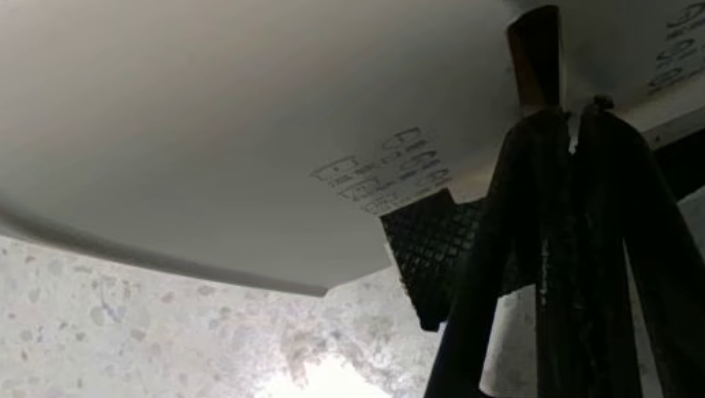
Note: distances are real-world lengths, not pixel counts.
As the crow flies, pixel <659, 34> to pixel <439, 59> is 3.3 cm.
From the viewpoint of this photo, pixel <335, 125> is 10.2 cm away.
In the depth comparison of pixel <403, 235> and pixel <659, 34>, the closer one is pixel <659, 34>.
